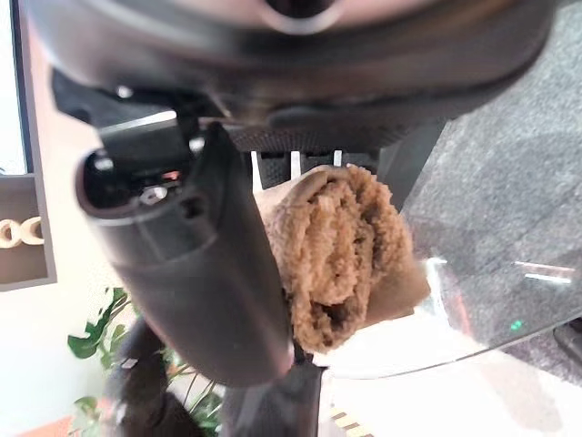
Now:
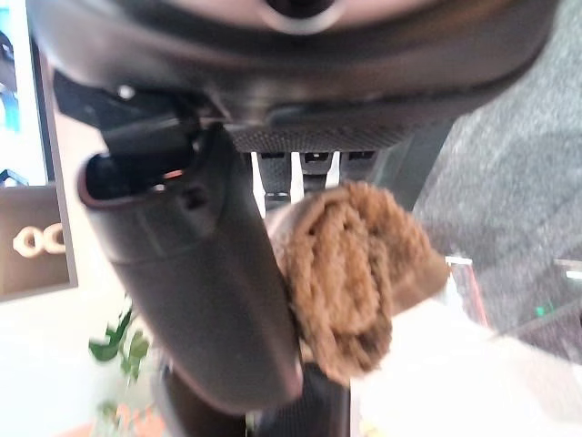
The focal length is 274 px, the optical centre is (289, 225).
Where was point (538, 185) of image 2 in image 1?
[518, 200]
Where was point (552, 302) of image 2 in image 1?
[527, 314]
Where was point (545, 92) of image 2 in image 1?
[529, 110]
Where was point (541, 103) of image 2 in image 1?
[525, 120]
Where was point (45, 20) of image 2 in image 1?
on the gripper
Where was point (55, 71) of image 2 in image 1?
on the gripper
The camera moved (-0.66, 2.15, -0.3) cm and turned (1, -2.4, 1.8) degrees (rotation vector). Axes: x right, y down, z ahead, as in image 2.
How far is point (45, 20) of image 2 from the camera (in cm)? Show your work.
Match in image 1: it moves with the camera, so can't triangulate
Depth ≈ 4.2 cm
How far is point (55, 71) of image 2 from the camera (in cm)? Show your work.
Match in image 1: it moves with the camera, so can't triangulate
Depth ≈ 5.2 cm
